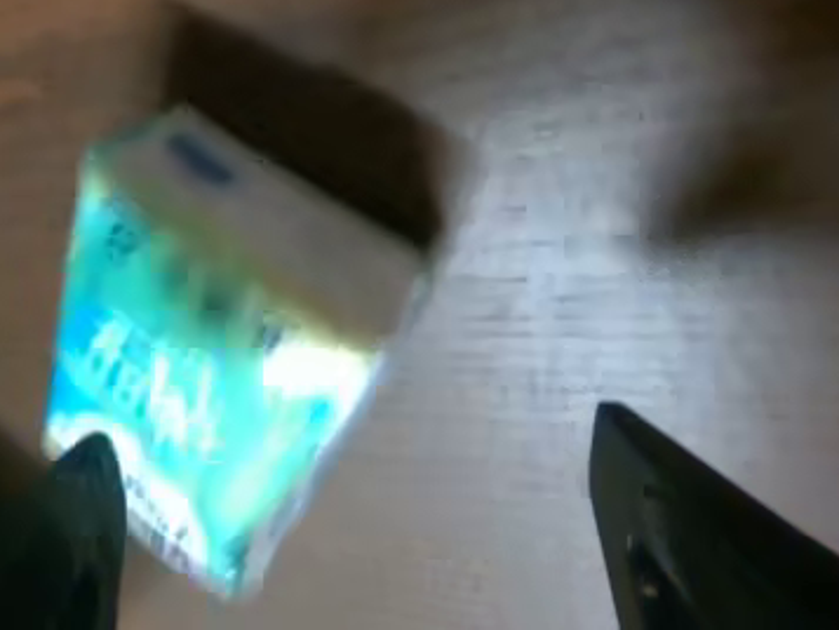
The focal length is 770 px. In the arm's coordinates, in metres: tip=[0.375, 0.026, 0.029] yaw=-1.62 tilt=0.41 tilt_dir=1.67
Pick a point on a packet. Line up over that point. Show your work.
Packet: pixel (240, 290)
Where the gripper would land: (430, 304)
Gap right in the image: about -0.018 m
Gap up in the image: about 0.017 m
Image right, in the arm's axes = (cos(yaw), sin(yaw)) = (cos(-1.62), sin(-1.62)) = (-0.049, -0.999)
Image up, in the arm's axes = (-sin(yaw), cos(yaw)) = (0.999, -0.049)
Move = gap right * image right + gap up * image up = -0.018 * (-0.049, -0.999) + 0.017 * (0.999, -0.049) = (0.018, 0.017) m
Goal = tip + move = (0.375, 0.026) + (0.018, 0.017) = (0.393, 0.043) m
Distance to move = sqrt(0.018^2 + 0.017^2) = 0.025 m
Lined up to begin with (within 0.02 m)? 0.025 >= 0.02, so no
